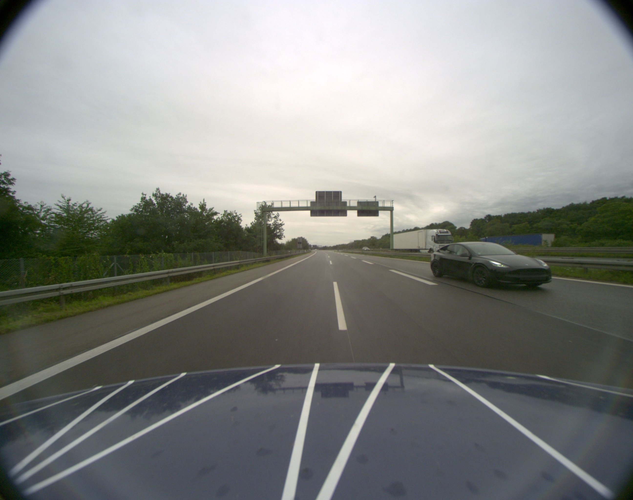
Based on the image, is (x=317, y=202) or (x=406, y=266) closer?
(x=406, y=266)

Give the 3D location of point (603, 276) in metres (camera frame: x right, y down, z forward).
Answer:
(10.83, 0.92, 8.42)

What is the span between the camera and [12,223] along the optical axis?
9755mm

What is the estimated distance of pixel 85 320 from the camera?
584 cm

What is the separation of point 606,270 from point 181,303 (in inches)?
598

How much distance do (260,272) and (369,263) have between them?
33.9 ft

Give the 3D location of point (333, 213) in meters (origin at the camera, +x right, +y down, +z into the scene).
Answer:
(2.46, -5.84, 33.54)

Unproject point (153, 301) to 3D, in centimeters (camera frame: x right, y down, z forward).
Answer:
(-587, 174, 795)

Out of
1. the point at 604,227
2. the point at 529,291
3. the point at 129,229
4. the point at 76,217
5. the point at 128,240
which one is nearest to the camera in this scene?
the point at 529,291

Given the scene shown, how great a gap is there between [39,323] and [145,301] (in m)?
2.66

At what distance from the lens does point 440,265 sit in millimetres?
10283

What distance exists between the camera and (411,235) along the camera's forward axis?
3812 cm

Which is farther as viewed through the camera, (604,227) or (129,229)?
(604,227)

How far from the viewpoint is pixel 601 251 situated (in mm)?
19750

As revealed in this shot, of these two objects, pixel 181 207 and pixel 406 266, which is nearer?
pixel 406 266

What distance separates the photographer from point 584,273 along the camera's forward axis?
30.0 feet

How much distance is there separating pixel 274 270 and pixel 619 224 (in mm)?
76201

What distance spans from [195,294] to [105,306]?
2634 millimetres

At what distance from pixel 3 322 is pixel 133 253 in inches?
668

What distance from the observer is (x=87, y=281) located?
27.8 feet

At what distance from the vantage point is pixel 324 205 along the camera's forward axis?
1282 inches

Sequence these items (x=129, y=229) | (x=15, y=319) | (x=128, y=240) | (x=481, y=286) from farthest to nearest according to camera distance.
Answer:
(x=128, y=240)
(x=129, y=229)
(x=481, y=286)
(x=15, y=319)

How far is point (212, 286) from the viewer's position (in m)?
10.7
